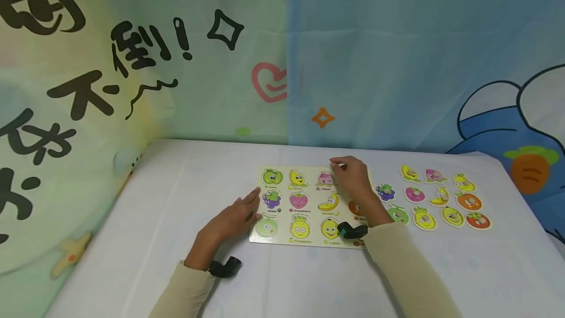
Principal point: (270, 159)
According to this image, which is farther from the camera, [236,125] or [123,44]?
[236,125]

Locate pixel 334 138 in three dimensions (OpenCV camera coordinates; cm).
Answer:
(18.7, -6.8, 64.5)

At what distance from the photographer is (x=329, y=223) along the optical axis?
0.502 meters

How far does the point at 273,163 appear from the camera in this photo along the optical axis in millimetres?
614

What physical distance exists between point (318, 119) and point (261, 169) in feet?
0.705

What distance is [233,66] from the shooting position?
48.1 centimetres

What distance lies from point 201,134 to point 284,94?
0.934 feet

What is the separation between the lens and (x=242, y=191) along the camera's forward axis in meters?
0.566

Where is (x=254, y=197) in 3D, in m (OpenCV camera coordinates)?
(-0.042, 0.105, 0.544)

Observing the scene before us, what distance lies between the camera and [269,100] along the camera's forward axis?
545 mm

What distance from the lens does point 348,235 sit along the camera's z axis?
1.442ft

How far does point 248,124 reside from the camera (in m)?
0.629

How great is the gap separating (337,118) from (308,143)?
0.416 ft

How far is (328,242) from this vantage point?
1.552 feet

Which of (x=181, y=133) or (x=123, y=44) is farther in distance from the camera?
(x=181, y=133)

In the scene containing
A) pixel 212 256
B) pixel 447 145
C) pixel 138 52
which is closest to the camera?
pixel 212 256

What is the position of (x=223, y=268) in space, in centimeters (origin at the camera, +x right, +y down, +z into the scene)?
(-9.0, 23.0, 41.7)

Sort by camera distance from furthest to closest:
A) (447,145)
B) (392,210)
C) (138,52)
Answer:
(447,145), (392,210), (138,52)

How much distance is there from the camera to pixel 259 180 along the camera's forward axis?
0.581m

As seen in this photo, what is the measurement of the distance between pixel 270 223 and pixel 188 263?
0.191 m

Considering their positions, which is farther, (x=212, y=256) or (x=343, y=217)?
(x=343, y=217)

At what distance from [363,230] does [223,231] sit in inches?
10.75

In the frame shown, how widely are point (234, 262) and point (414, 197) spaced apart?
449 mm
